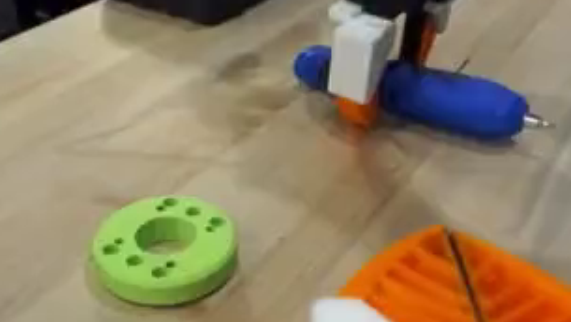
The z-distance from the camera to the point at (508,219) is 475 mm.
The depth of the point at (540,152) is 552 mm.
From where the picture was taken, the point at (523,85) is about 652 mm away.
